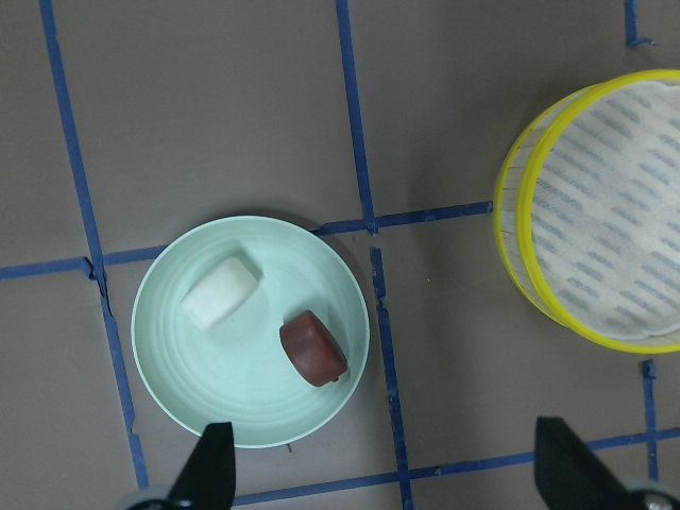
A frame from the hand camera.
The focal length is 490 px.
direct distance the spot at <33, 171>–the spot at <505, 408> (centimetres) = 47
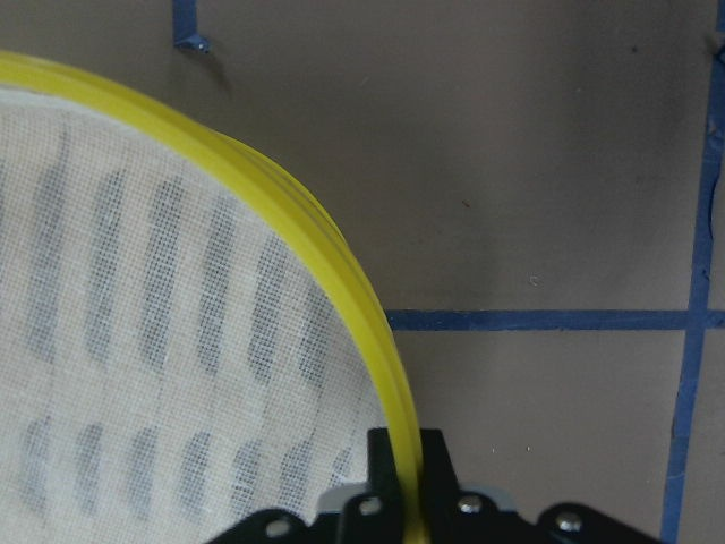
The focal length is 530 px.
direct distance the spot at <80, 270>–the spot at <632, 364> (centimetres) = 25
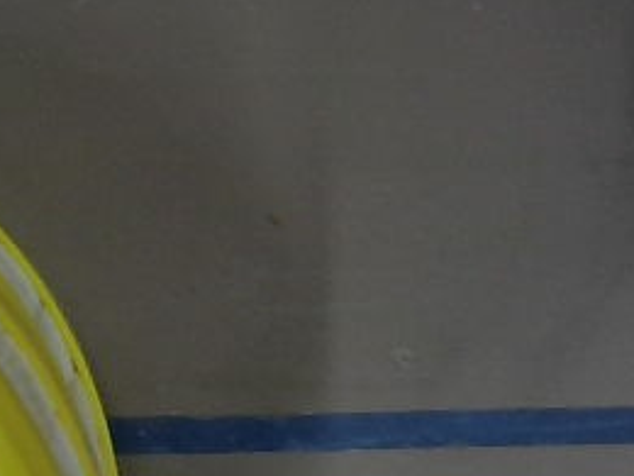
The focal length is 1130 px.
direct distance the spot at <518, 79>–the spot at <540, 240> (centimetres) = 4
